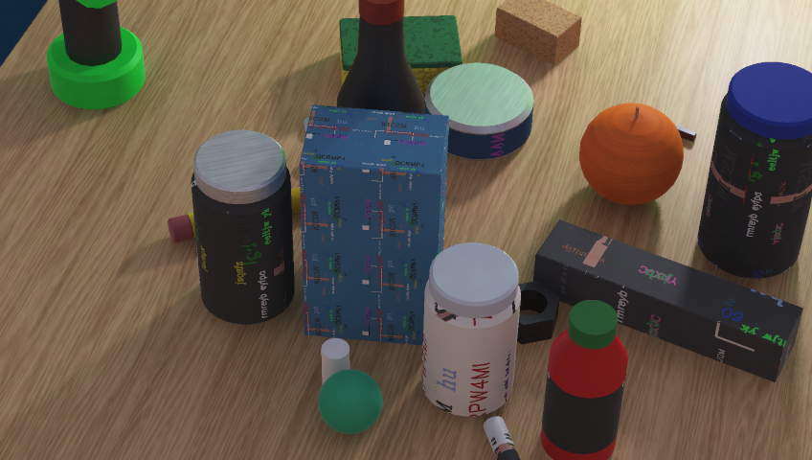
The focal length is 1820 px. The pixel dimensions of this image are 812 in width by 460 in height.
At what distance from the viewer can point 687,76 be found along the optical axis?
1.494 m

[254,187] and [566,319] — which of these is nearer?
[254,187]

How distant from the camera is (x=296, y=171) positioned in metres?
1.403

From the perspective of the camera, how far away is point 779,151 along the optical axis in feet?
4.050

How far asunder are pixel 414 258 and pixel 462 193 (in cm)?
18.3

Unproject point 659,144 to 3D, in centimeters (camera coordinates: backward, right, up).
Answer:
(-133.5, 18.5, 6.3)

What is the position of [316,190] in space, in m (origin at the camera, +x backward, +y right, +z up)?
(-1.181, -0.058, 0.026)

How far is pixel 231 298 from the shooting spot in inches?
49.65

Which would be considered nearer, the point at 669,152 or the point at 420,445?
the point at 420,445

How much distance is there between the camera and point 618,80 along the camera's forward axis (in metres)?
1.489

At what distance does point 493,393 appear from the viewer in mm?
1211

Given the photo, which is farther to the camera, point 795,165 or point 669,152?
point 669,152

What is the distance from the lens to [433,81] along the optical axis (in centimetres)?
142.8

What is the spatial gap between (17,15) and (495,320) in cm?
206.6

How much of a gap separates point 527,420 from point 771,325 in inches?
7.06

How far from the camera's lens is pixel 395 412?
4.035 feet

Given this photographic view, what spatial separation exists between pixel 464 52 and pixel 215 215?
0.375 meters
